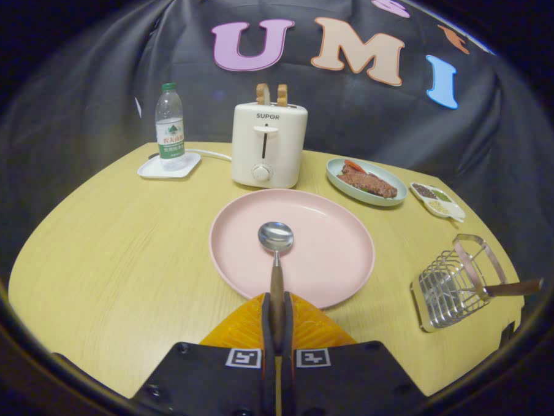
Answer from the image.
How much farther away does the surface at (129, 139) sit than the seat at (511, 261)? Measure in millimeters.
I can't spot any seat.
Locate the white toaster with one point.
(268, 143)
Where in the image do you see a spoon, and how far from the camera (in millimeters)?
(276, 245), 241 mm
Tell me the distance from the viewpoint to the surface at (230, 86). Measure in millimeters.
~599 mm.
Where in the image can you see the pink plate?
(325, 220)
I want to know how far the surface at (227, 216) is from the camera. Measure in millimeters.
~261 mm.
